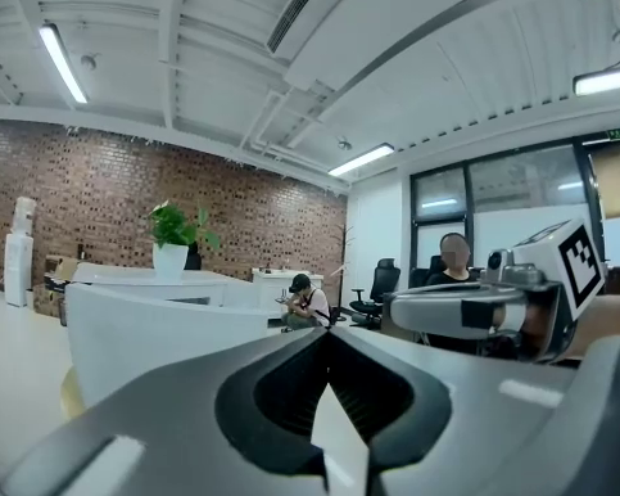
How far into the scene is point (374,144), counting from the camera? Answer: Somewhere near 276.3 cm.
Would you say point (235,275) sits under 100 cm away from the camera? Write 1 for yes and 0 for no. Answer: 0
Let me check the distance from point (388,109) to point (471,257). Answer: About 231.5 cm, straight-line.
